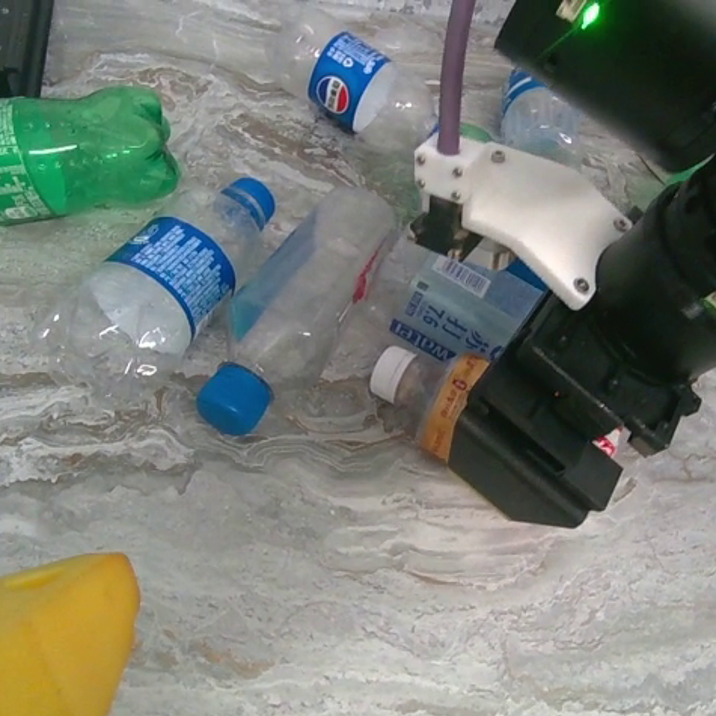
If the camera pans right, does the green bottle seen at (20, 159) leave the frame later or earlier than whatever is at the centre right now? Format: JSON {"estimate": "earlier"}
If something struck the green bottle seen at (20, 159) on its right as seen in the photo, would the green bottle seen at (20, 159) move toward the middle or the edge of the frame? Format: JSON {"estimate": "the edge"}
